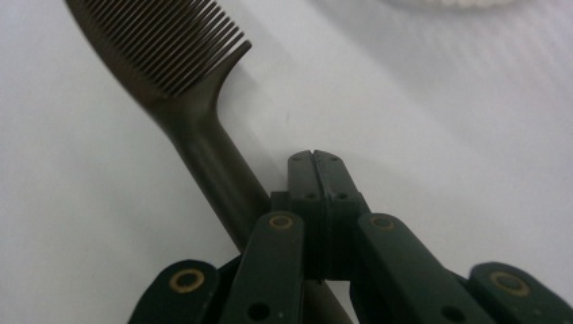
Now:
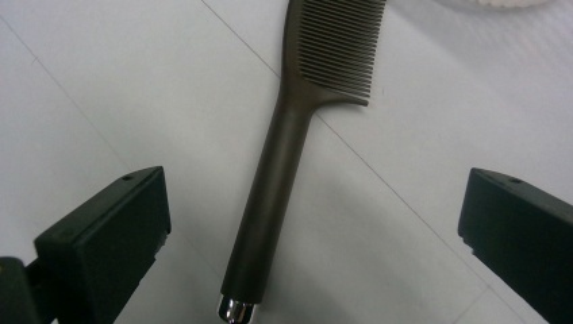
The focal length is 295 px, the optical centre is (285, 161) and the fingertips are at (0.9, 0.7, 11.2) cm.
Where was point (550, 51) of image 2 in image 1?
[519, 70]
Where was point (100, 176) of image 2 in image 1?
out of view
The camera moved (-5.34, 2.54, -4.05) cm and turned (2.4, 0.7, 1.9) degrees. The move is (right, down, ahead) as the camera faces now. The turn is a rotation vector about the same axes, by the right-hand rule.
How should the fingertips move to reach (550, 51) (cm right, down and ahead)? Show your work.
In image 1: (519, 70)
Lens distortion: small
Corrected for the turn = (519, 70) rotated by (-2.4, -0.7, -1.9) degrees = (507, 77)
Parallax in x = 507 - 550 = -43 px
Pixels from centre = 507 - 285 = 222 px
Depth = (focal length * move right - pixels from centre * move ahead) / parallax = (295 * (-5.34) - 222 * (-4.05)) / (-43) = (-1575.3 - (-899.1)) / (-43) = -676.2 / (-43) = 15.7 cm
Right of the camera = (x - centre x) * depth / focal length = (550 - 285) * 15.7 / 295 = 14.1 cm
Down from the camera = (y - centre y) * depth / focal length = (51 - 161) * 15.7 / 295 = -5.9 cm
From the fingertips = (right, down, depth) - fingertips = (14.1, -5.9, 15.7) - (0.9, 0.7, 11.2) = (13.2, -6.6, 4.5) cm
Would the fingertips close on that exact spot? no
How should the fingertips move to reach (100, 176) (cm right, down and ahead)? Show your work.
In image 1: out of view, so can't triangulate
Depth ~ 15.5 cm
Right of the camera = (x - centre x) * depth / focal length = (100 - 285) * 15.5 / 295 = -9.7 cm
Down from the camera = (y - centre y) * depth / focal length = (176 - 161) * 15.5 / 295 = 0.8 cm
From the fingertips = (right, down, depth) - fingertips = (-9.7, 0.8, 15.5) - (0.9, 0.7, 11.2) = (-10.6, 0.1, 4.3) cm
Would the fingertips close on that exact spot? no
